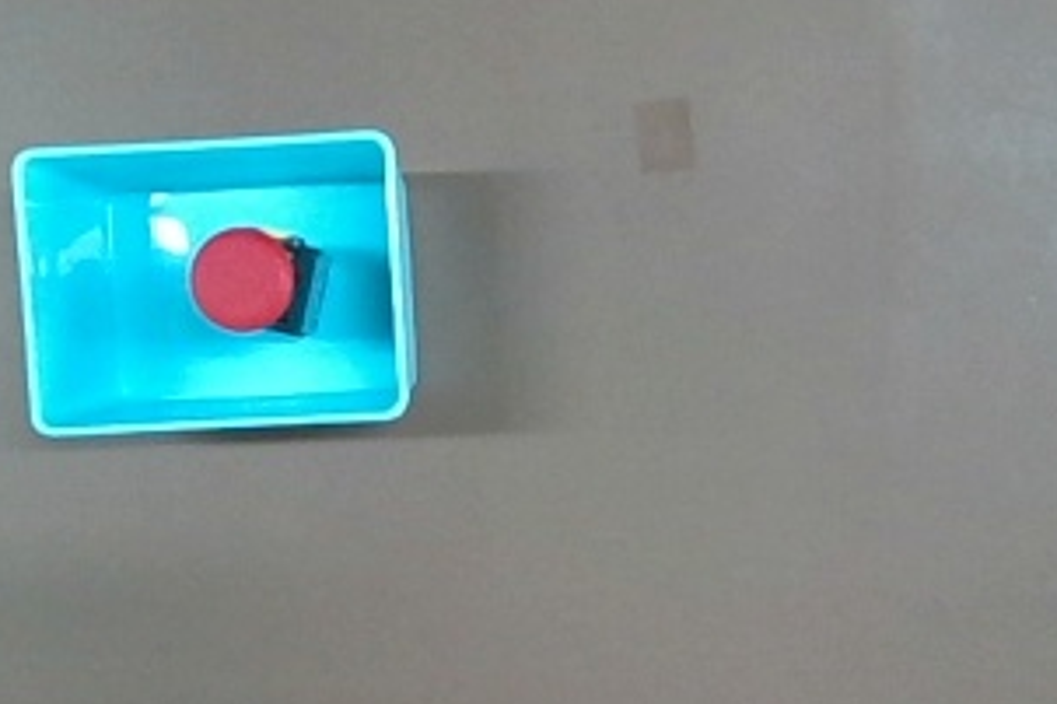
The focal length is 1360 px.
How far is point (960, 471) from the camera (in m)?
0.582
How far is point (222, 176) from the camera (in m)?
0.552
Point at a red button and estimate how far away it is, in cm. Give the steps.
Position in the image: (243, 267)
Opposite edges: (194, 280), (295, 280)
Apparent size = 295 - 194 = 101 px
Physical size ≈ 3.8 cm
Depth = focal length · physical size / apparent size = 1360 · 3.8 / 101 = 51.2 cm
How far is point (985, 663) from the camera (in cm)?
58.7
